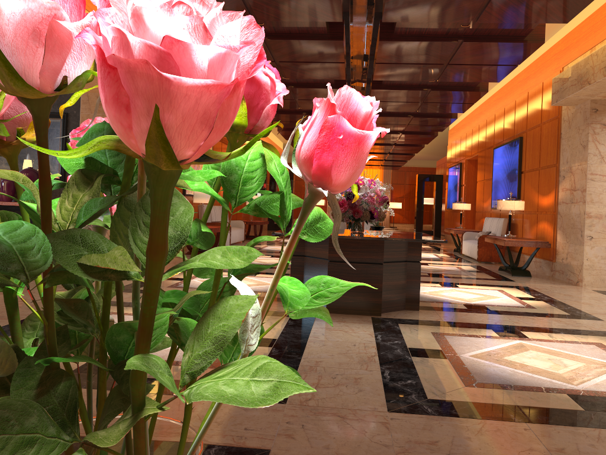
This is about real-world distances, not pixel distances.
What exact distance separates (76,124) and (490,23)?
7.37 metres

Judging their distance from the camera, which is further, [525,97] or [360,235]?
[525,97]

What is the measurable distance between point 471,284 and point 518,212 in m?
3.96

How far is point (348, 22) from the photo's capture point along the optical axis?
8912 millimetres

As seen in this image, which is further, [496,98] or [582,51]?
[496,98]

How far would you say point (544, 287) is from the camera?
741 centimetres

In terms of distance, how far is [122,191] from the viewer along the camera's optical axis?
0.31 meters

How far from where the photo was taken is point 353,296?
4.93 meters

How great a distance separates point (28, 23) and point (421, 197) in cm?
2101

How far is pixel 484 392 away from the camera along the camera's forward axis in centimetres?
293

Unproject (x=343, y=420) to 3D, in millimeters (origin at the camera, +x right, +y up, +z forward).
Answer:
(190, -1001, 2457)

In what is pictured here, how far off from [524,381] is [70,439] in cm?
336

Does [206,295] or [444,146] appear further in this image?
[444,146]

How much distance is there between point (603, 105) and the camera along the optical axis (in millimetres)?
7622

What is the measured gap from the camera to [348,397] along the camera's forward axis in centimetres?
276

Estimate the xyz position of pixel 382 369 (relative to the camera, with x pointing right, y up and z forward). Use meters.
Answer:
(0.49, -1.02, 3.26)

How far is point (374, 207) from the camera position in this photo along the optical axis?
5.48m

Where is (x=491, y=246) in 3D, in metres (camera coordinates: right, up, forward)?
(3.82, -0.80, 10.64)

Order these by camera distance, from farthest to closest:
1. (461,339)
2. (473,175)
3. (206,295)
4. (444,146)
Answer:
(444,146), (473,175), (461,339), (206,295)

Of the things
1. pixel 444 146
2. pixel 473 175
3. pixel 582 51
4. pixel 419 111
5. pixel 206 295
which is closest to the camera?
pixel 206 295

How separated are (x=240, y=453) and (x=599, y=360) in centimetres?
284

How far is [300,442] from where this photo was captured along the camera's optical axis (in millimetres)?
2209

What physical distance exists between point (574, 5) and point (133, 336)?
21.4ft
